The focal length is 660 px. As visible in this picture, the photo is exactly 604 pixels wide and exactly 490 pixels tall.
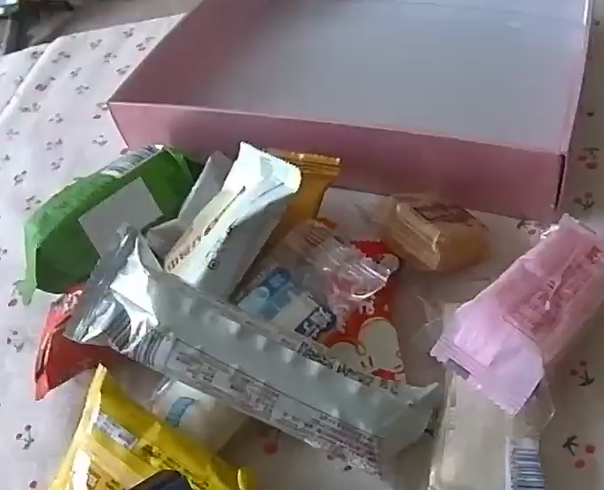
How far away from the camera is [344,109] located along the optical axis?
15.10 inches

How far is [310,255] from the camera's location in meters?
0.274

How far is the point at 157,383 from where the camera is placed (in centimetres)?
29.0

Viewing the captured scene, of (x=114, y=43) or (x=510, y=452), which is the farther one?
(x=114, y=43)

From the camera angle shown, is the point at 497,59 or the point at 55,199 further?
the point at 497,59

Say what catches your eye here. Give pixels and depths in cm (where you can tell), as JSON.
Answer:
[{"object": "clear packet", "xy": [478, 467]}, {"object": "pink wrapper", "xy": [531, 307], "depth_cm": 22.7}, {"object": "pink box", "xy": [337, 139], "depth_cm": 30.9}, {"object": "yellow packet", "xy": [142, 476]}, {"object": "green bag", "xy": [98, 219], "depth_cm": 29.8}, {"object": "silver wrapper", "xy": [266, 361], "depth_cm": 22.8}]

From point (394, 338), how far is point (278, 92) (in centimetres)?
20.4

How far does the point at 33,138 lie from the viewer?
1.448 feet

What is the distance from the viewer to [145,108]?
348 millimetres

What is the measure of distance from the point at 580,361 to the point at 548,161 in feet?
0.288

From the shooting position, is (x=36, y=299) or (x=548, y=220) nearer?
(x=548, y=220)

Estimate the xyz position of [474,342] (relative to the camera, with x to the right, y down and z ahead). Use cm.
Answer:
(6.1, 3.4, 22.6)

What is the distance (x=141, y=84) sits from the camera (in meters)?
0.380

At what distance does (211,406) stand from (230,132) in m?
0.145

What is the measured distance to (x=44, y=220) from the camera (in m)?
0.297

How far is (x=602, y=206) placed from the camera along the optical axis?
0.981 ft

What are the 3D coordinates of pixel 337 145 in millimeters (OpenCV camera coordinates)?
(16, -47, 313)

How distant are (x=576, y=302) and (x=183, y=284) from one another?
0.478 feet
